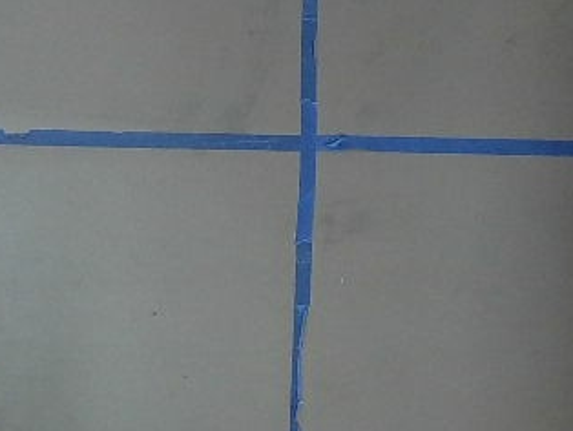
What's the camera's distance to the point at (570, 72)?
542 mm

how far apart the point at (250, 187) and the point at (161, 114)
72 mm

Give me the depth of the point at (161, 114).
522 mm

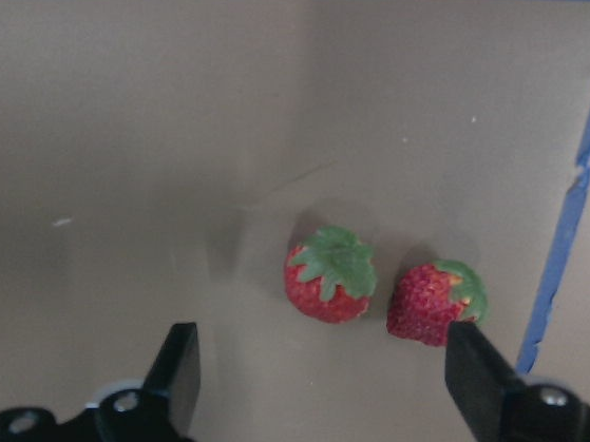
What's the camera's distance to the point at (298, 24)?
146 mm

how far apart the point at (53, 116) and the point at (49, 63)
15 mm

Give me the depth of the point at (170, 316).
181 mm

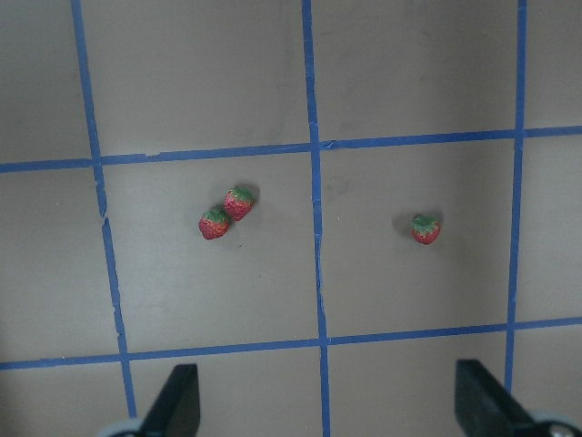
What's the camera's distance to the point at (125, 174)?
476 mm

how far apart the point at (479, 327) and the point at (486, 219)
137 mm

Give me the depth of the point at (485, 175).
494 mm

